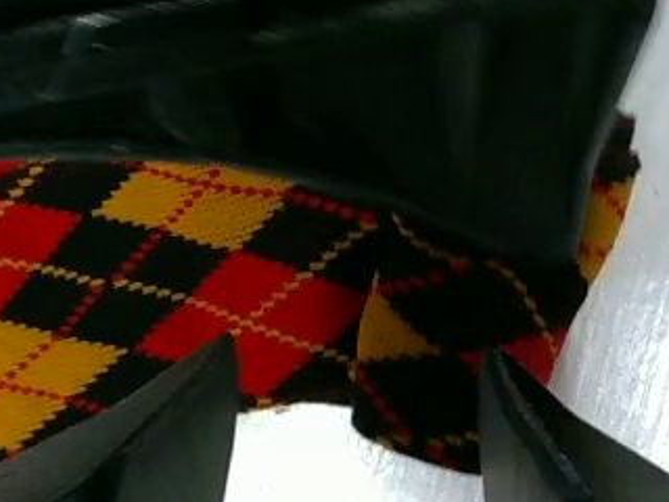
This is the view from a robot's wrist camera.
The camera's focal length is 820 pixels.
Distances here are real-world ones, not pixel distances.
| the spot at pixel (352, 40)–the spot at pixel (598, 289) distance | 111 mm. |
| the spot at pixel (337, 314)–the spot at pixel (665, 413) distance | 79 mm. |
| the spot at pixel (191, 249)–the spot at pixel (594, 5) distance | 123 mm. |
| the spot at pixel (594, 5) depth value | 100 mm. |
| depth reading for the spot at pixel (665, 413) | 184 mm. |
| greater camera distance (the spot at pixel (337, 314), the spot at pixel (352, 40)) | The spot at pixel (337, 314). |
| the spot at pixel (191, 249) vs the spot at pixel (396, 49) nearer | The spot at pixel (396, 49). |
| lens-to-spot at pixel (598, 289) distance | 185 mm. |
